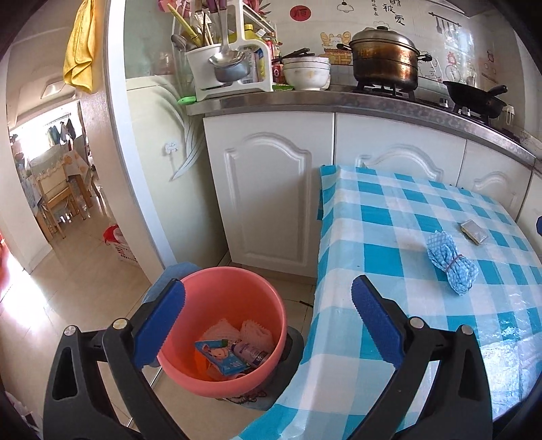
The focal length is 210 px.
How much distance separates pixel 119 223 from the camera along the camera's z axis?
2.032 ft

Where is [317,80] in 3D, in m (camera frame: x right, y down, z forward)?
(0.130, -0.373, 0.447)

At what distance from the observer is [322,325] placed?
0.187 meters

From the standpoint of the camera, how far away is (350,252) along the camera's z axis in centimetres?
26.1

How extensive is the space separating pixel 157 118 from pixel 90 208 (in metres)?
2.279

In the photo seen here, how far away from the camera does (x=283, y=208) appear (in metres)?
0.686

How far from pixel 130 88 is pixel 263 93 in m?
0.374

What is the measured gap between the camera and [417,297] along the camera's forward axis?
0.187m

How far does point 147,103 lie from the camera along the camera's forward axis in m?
0.459

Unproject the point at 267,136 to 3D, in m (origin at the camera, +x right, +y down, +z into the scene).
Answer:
(-0.002, -0.243, 0.562)

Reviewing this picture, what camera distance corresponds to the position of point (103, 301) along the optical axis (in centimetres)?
84.4

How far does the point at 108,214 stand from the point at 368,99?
2293 millimetres

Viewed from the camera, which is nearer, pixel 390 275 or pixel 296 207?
pixel 390 275

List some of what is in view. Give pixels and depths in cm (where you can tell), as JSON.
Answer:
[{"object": "pink bucket", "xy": [237, 291], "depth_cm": 38.0}, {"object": "utensil rack", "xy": [204, 64], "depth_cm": 41.4}, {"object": "flat silver packet", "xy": [473, 231]}, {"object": "blue-checked tablecloth", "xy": [390, 237], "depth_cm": 27.9}, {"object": "wok", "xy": [474, 96]}, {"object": "band", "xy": [451, 264]}]

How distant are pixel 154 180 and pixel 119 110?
25.6cm

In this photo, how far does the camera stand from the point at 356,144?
49.3 cm

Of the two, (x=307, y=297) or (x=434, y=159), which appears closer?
(x=434, y=159)

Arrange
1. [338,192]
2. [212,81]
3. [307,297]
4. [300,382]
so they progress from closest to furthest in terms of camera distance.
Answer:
1. [300,382]
2. [338,192]
3. [212,81]
4. [307,297]
